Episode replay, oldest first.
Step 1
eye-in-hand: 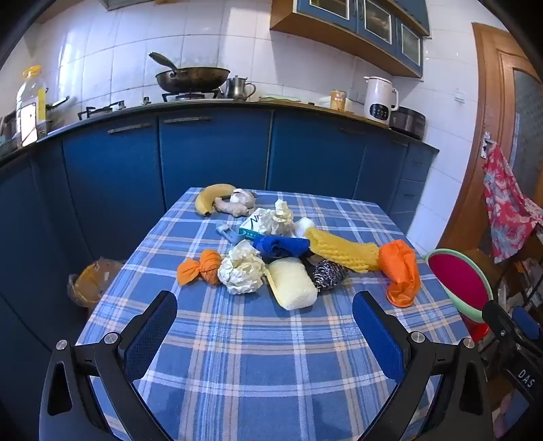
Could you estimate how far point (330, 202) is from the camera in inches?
Roughly 21.4in.
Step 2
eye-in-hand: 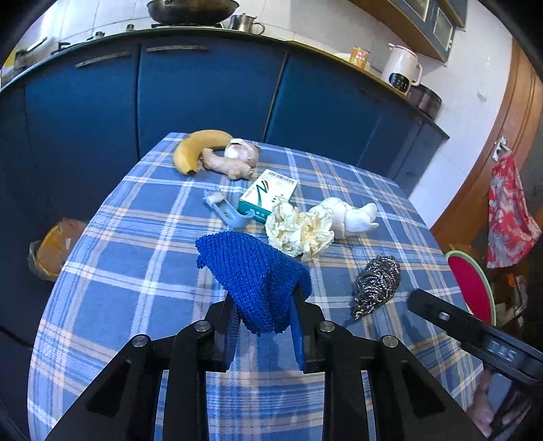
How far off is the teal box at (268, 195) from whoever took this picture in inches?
Roughly 9.7in.
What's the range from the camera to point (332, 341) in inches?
Roughly 2.7in.
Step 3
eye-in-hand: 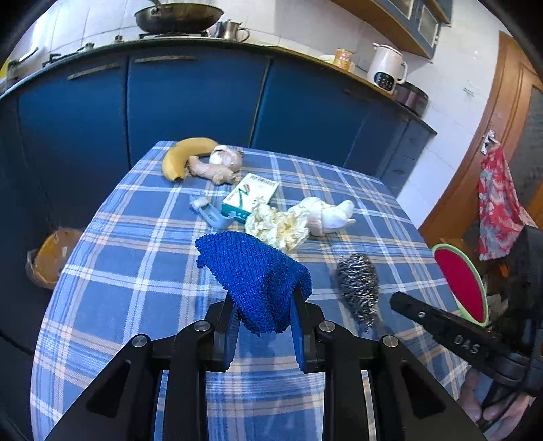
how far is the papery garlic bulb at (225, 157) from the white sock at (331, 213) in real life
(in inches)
Roughly 7.4in.
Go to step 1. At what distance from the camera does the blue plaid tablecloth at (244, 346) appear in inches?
Roughly 7.8in.
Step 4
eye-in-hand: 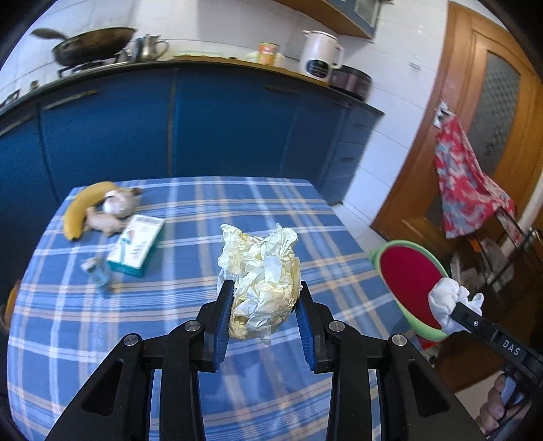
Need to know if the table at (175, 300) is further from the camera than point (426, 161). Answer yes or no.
No.
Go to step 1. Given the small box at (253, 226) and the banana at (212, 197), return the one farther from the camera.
The banana.
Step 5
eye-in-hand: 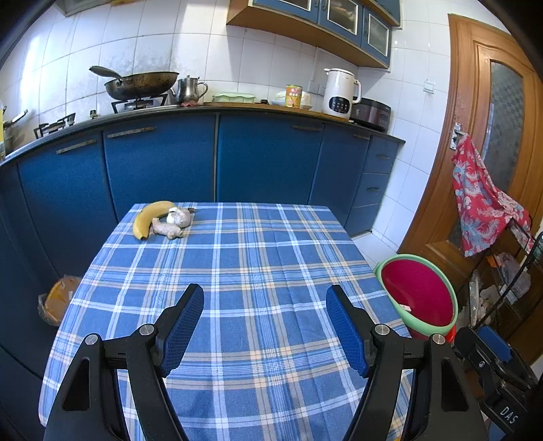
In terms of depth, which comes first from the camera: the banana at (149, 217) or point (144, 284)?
Point (144, 284).
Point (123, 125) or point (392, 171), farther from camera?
Point (392, 171).
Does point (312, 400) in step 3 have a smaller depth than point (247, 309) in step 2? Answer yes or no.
No.
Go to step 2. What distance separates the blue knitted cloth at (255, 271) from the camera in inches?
Roughly 3.9in.
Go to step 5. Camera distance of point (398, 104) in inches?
Roughly 41.8in.
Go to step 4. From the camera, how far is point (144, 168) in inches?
Roughly 20.3in.
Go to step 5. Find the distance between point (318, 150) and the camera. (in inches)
Roughly 34.4in.
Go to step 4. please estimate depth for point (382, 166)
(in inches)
Roughly 47.9in.
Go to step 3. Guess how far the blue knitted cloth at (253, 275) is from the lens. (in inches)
Roughly 3.9in.
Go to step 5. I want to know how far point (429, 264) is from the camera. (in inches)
Roughly 17.0in.
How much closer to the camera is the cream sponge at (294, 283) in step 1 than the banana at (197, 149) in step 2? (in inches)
1.5in.
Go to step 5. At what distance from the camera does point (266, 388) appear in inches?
Roughly 7.5in.
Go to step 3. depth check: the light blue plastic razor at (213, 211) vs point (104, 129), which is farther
Point (104, 129).
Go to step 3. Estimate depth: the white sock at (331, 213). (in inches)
Roughly 9.4in.
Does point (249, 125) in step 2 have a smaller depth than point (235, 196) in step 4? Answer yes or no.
No.
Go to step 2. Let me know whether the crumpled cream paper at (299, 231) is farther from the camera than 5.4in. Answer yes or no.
Yes.
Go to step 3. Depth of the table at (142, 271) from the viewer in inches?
Roughly 6.9in.
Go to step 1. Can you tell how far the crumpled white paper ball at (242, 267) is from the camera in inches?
Roughly 9.7in.
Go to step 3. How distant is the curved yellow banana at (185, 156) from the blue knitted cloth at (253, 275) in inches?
Roughly 11.2in.
